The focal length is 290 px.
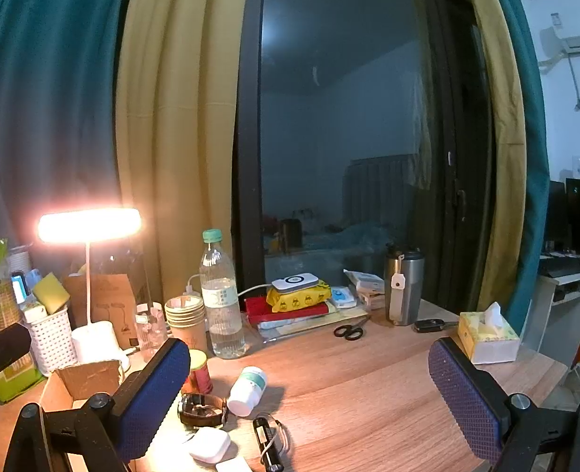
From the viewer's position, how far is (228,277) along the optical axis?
485 mm

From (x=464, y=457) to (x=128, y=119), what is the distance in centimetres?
79.9

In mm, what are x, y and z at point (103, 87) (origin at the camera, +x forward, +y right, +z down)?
(447, -384, -308)

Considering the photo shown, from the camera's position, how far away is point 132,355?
0.488 m

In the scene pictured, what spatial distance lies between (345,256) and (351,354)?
478mm

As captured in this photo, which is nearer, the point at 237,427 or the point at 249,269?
the point at 237,427

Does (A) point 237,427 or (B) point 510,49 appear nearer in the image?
(A) point 237,427

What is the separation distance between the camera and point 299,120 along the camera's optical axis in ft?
2.646

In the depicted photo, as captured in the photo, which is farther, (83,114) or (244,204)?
(244,204)

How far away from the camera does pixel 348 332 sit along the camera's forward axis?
1.861 feet

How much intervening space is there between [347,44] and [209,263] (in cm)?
90.2

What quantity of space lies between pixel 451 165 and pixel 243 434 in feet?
3.776

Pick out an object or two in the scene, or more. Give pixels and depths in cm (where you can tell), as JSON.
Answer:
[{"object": "case", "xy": [210, 444], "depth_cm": 26.7}, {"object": "pill bottle", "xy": [248, 392], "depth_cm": 35.0}, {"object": "black gadget", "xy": [269, 444], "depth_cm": 26.6}, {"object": "watch-like band", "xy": [202, 408]}, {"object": "box", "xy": [83, 378], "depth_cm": 29.7}, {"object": "red can", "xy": [201, 373], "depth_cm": 38.0}]

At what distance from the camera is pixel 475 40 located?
3.409 feet

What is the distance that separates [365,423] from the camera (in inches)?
12.35

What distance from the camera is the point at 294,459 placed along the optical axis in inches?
10.43

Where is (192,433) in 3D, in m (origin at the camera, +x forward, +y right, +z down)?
(0.304, -0.135, 0.257)

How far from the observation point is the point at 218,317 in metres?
0.483
